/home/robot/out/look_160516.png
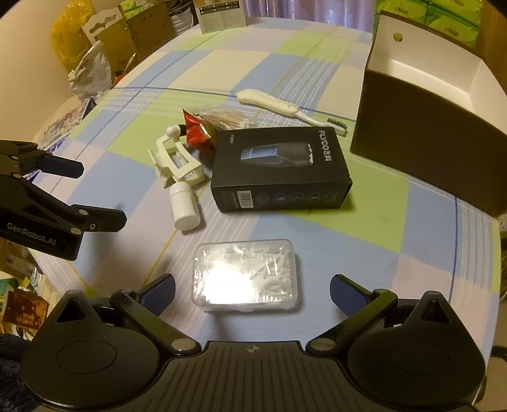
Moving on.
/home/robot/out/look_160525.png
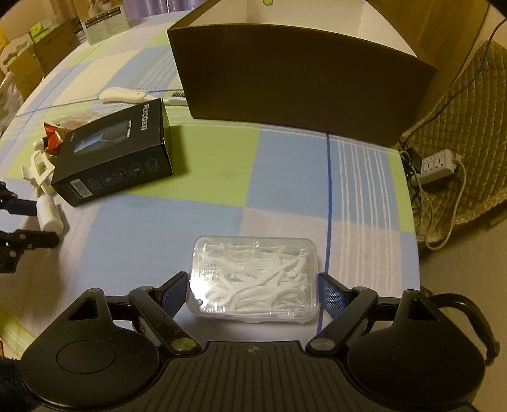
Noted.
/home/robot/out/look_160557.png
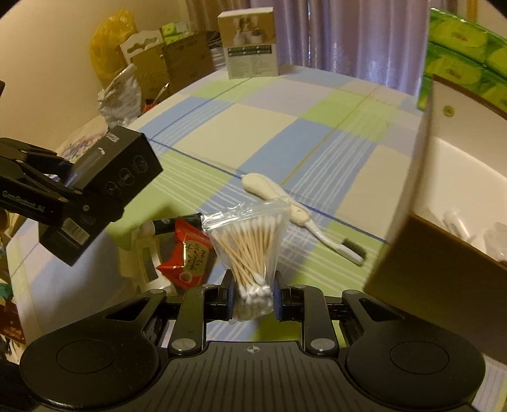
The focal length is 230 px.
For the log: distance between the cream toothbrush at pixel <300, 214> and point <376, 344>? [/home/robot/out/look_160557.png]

approx 8.0in

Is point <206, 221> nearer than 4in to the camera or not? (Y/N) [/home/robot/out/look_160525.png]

N

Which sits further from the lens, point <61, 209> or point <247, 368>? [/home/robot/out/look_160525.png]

Farther: point <61, 209>

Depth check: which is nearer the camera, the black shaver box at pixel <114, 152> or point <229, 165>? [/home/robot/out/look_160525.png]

The nearer one is the black shaver box at pixel <114, 152>.

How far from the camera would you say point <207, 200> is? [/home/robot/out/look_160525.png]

I'd say 8.3in.

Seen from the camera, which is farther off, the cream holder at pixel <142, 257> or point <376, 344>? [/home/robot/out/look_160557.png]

the cream holder at pixel <142, 257>

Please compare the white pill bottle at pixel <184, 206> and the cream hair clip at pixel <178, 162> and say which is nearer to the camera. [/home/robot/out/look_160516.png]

The white pill bottle sits closer.

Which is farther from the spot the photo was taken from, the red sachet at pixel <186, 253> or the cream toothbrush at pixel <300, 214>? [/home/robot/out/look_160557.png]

That would be the cream toothbrush.

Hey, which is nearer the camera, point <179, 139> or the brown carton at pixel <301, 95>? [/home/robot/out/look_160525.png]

The brown carton at pixel <301, 95> is closer to the camera.

